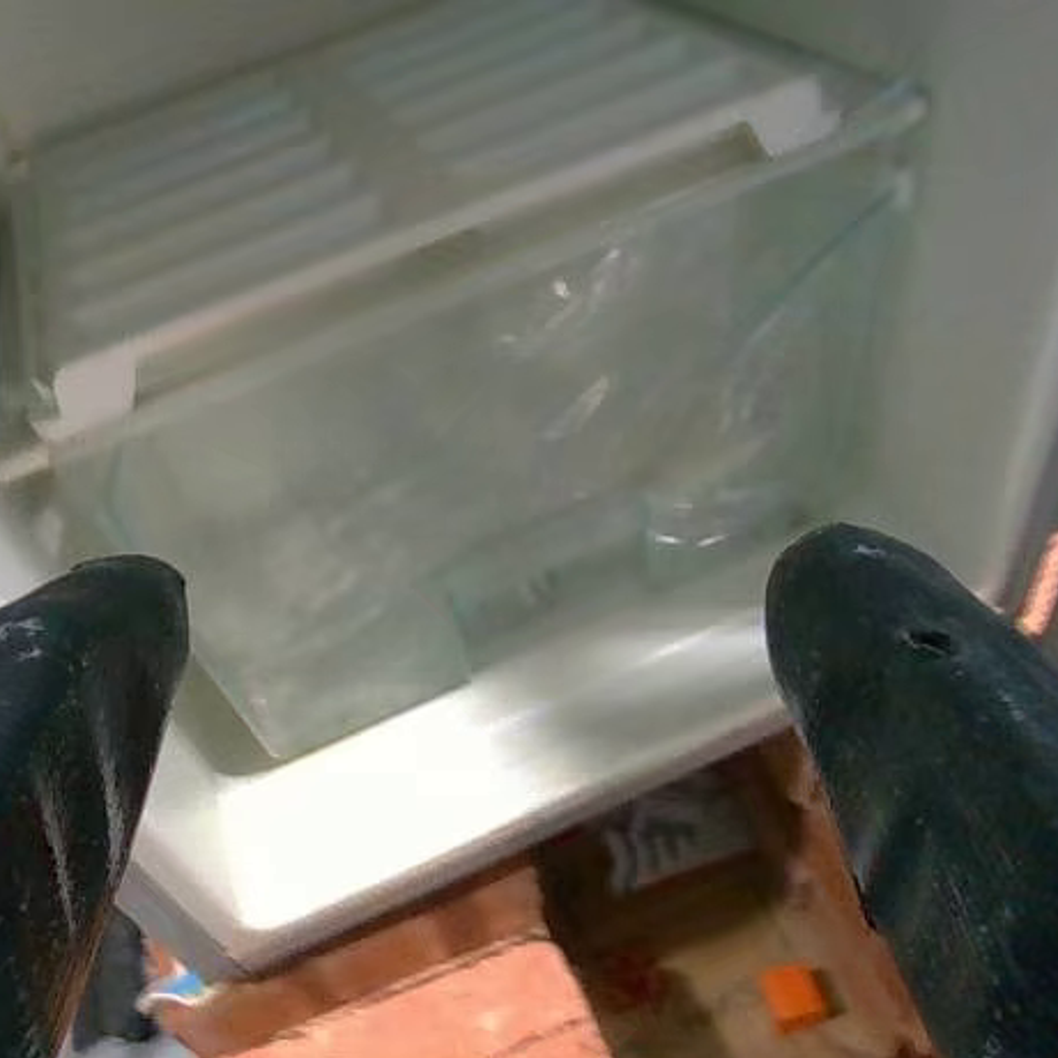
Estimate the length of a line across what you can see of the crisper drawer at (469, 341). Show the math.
Physical span ≈ 35.4 cm
Opposite edges: (55, 495), (901, 182)
Span in the image = √((901 − 55)² + (495 − 182)²) = 902 px
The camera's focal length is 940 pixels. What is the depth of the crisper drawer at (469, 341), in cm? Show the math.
Distance = focal length × physical span ÷ span in the image = 940 × 35.4 ÷ 902 = 36.9 cm
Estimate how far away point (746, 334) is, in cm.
41.0
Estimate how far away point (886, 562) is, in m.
0.089
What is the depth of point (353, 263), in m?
0.327
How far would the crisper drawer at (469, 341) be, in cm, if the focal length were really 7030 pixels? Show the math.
Distance = focal length × physical span ÷ span in the image = 7030 × 35.4 ÷ 902 = 275.9 cm
